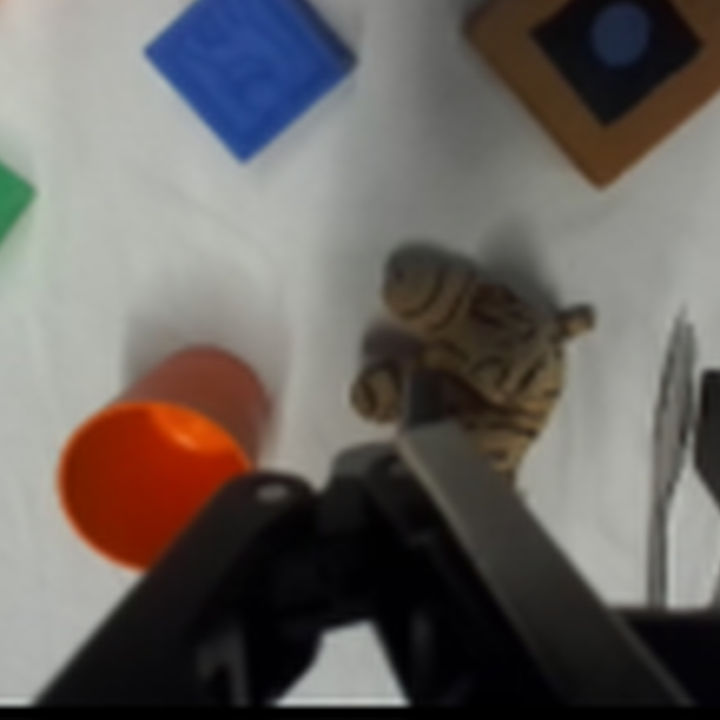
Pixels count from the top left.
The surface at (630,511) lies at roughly 41.9 cm from the camera.
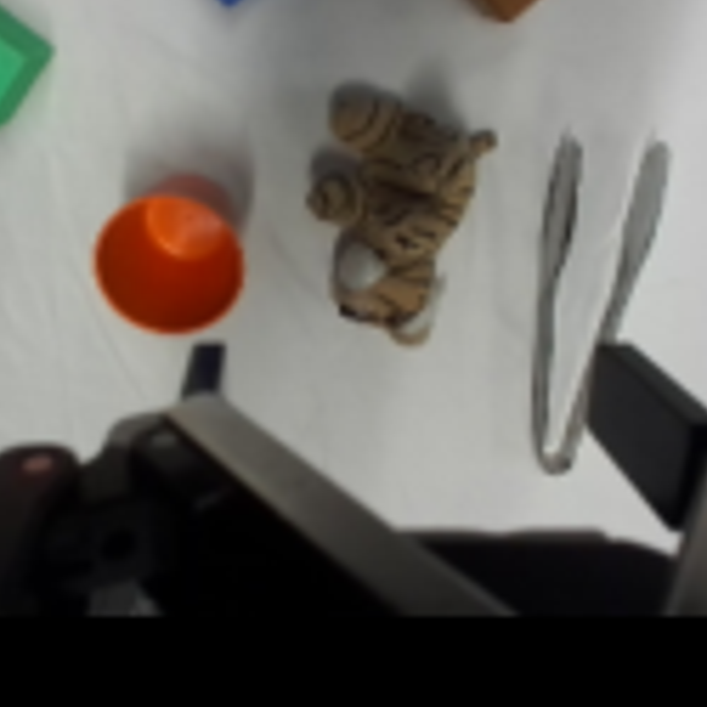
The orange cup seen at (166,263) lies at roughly 42.2 cm from the camera.
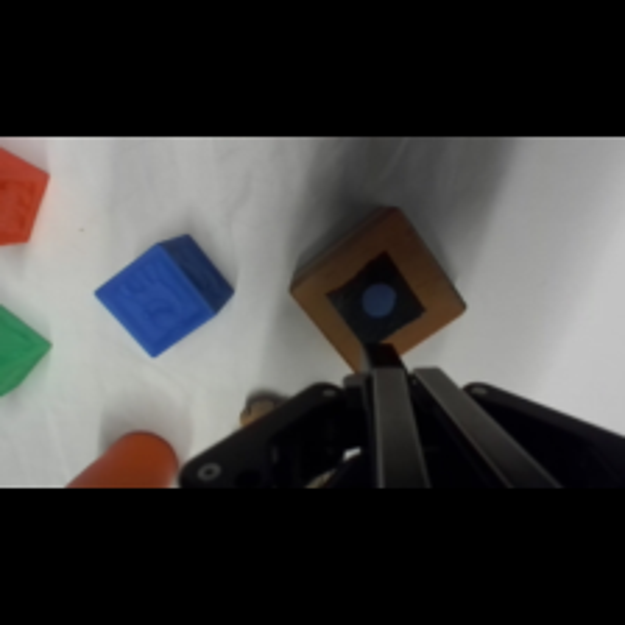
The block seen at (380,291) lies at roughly 22.7 cm from the camera.
